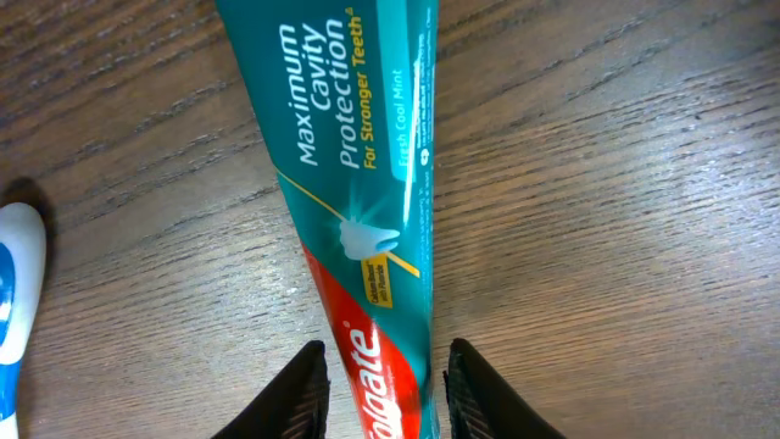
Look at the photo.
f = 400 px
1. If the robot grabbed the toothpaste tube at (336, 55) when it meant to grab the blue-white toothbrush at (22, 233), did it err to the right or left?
Right
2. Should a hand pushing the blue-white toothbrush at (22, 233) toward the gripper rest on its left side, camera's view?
Yes
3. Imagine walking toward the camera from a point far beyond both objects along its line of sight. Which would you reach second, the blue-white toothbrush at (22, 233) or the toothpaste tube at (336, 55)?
The toothpaste tube
